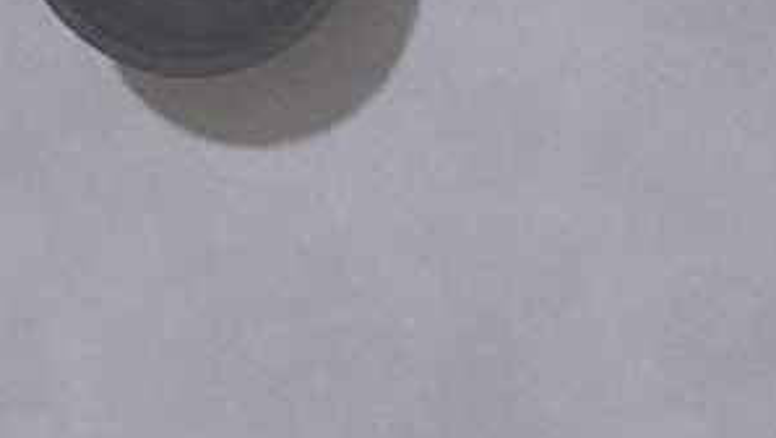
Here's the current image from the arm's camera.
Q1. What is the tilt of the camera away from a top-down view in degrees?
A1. 16°

